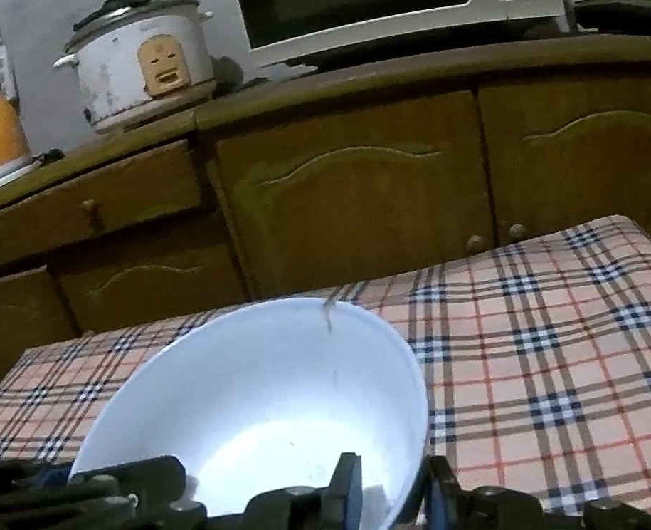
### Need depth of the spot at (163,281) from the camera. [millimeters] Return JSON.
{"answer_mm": 865}

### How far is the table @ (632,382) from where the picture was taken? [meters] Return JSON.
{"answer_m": 0.364}

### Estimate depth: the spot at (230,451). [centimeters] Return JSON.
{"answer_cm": 18.9}

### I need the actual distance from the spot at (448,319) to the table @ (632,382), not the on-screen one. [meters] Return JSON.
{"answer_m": 0.203}

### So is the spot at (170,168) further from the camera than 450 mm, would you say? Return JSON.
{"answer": true}

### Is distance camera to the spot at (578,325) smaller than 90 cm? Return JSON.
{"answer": true}

